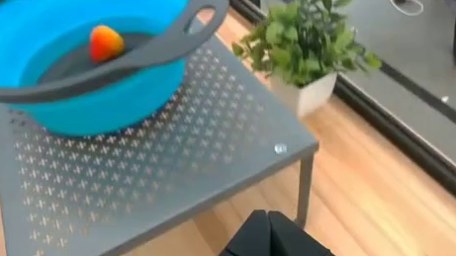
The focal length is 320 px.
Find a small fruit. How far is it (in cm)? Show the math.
Location: (106, 41)
Edges: (90, 43), (124, 43)
Apparent span = 124 - 90 = 34 px
Actual span ~ 3.0 cm
Distance = focal length * actual span / apparent span = 320 * 3.0 / 34 = 28.2 cm
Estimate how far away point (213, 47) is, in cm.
32.2
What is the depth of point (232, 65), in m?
0.303
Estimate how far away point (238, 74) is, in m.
0.295
